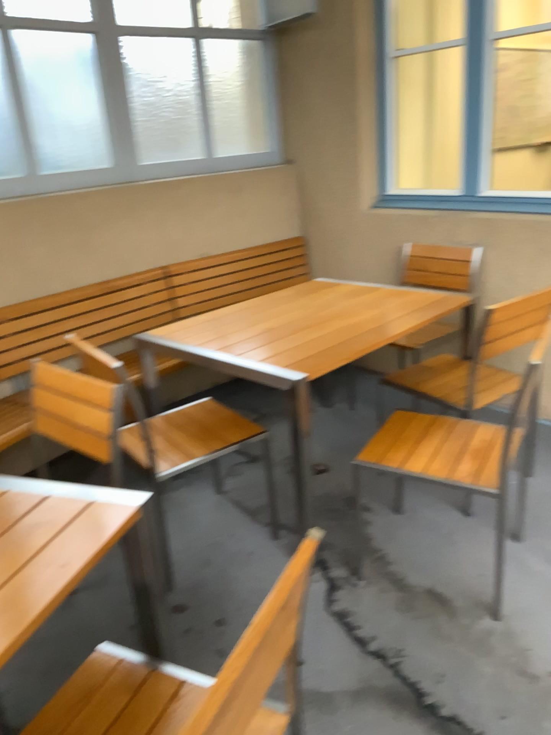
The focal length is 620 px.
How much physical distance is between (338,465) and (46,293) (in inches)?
64.3

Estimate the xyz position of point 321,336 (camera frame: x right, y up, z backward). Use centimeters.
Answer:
(18, 9, -230)

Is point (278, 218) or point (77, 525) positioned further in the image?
point (278, 218)

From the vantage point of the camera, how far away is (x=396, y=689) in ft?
5.51

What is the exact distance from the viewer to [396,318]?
249cm

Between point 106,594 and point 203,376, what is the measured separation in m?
1.82

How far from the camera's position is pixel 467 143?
316cm

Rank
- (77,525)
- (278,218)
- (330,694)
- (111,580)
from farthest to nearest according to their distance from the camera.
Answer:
(278,218)
(111,580)
(330,694)
(77,525)

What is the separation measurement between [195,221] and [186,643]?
245cm

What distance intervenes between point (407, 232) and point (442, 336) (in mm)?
843

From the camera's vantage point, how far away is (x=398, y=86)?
13.1 ft

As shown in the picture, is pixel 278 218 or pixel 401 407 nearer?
pixel 401 407

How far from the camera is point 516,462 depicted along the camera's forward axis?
2.60 meters

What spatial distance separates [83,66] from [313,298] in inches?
66.4

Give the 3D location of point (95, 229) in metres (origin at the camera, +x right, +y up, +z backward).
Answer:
(-0.93, 0.67, -3.18)

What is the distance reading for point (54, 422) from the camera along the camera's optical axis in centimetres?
178

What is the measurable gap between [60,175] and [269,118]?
4.89 ft

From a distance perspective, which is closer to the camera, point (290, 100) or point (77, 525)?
point (77, 525)

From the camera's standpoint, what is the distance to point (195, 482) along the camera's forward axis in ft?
9.23

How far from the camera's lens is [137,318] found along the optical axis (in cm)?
335

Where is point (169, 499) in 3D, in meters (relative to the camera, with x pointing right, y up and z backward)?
(-0.45, -0.60, -2.64)

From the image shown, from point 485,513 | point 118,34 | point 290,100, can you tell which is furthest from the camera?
point 290,100

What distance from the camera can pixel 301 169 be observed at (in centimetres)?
390
